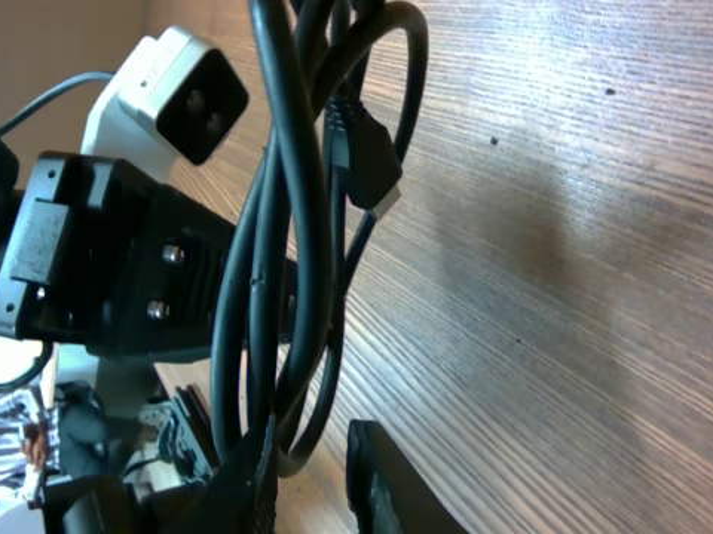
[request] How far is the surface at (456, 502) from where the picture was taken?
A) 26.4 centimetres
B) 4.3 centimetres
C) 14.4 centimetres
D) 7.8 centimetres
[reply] A) 26.4 centimetres
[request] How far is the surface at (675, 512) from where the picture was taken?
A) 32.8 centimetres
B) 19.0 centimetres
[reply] B) 19.0 centimetres
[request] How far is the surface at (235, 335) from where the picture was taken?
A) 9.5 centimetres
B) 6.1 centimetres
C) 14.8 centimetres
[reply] A) 9.5 centimetres
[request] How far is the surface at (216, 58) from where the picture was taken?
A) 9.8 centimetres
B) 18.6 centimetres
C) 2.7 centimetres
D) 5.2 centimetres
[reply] B) 18.6 centimetres
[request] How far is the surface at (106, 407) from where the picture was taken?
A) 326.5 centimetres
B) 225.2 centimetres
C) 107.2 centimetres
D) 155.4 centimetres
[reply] B) 225.2 centimetres
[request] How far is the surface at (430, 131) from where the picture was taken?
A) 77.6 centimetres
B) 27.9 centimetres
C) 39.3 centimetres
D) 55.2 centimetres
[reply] B) 27.9 centimetres
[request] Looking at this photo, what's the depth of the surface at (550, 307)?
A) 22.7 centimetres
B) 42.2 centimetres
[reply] A) 22.7 centimetres
